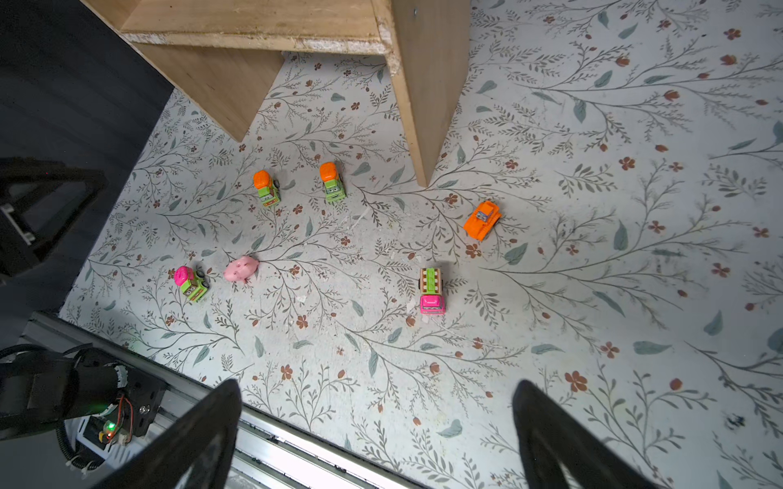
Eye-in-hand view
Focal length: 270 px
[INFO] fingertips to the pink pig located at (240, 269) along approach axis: 29 cm
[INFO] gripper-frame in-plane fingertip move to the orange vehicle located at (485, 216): right: 13 cm and down: 4 cm
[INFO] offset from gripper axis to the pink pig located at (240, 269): left: 20 cm and down: 14 cm
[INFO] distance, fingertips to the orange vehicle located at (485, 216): 28 cm
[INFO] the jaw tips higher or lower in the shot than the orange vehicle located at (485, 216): lower
